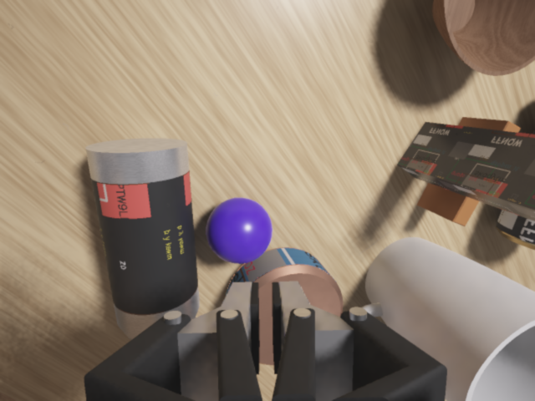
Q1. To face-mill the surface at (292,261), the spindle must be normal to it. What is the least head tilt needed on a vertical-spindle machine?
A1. 89°

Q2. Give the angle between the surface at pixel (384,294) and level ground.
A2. 84°

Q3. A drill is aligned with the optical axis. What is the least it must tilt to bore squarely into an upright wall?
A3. 66°

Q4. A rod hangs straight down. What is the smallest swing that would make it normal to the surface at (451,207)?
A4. 90°

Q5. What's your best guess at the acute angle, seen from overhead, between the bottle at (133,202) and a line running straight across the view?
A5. 90°

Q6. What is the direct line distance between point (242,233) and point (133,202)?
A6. 0.06 meters

